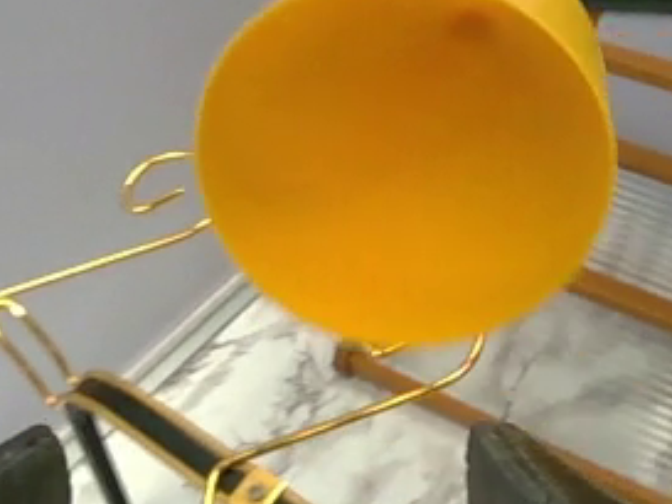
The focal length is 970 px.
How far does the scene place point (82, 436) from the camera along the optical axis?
0.472 m

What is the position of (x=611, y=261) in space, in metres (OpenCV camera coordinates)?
(0.224, 0.009, 0.792)

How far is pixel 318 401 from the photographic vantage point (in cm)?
74.5

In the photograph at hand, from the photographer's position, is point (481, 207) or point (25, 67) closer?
point (481, 207)

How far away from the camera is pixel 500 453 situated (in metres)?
0.127

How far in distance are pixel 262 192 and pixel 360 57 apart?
0.039 metres

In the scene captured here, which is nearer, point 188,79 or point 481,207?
point 481,207

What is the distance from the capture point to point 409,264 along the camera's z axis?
221 millimetres

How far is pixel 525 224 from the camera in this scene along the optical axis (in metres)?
0.206

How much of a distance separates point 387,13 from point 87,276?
0.553 meters

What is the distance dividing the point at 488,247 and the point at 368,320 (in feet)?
0.114

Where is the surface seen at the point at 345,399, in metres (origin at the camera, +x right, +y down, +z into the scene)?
(0.007, 0.115, 0.746)

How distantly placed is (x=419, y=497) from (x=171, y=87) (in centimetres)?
34.3

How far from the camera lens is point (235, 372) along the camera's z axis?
0.770m

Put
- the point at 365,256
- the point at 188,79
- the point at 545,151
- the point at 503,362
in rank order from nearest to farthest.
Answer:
the point at 545,151 < the point at 365,256 < the point at 188,79 < the point at 503,362

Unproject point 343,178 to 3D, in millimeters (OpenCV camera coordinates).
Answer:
(2, -16, 218)

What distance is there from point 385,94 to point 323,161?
21mm

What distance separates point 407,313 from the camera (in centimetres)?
22.3

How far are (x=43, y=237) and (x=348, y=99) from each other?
0.492m

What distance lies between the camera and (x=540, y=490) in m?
0.110

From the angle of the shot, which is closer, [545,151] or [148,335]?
[545,151]

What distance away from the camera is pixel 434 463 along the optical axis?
2.302ft

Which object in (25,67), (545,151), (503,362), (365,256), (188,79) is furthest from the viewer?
(503,362)
